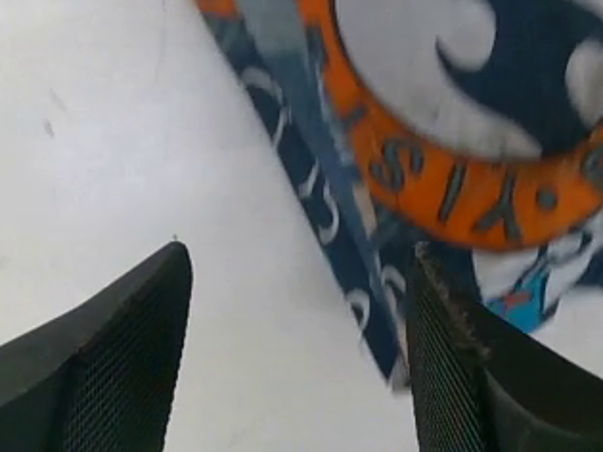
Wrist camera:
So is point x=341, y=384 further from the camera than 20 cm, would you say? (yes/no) Yes
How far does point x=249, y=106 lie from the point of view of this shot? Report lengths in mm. 237 mm
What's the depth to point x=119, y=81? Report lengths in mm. 229 mm
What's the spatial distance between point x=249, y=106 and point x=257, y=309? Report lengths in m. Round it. 0.08 m
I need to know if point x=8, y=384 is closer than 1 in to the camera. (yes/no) No
